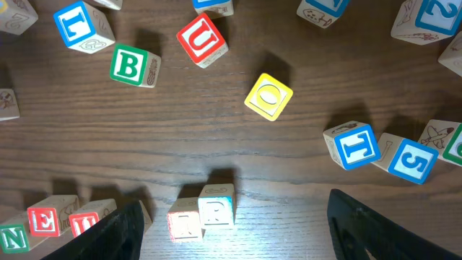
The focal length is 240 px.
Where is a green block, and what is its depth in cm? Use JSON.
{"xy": [131, 57], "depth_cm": 19.4}
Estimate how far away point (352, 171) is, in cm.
21.9
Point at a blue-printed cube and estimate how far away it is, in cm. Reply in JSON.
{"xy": [82, 24], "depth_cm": 19.4}
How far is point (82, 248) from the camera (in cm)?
6.0
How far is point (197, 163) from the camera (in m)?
0.23
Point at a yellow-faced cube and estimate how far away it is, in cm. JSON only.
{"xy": [270, 94], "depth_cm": 18.8}
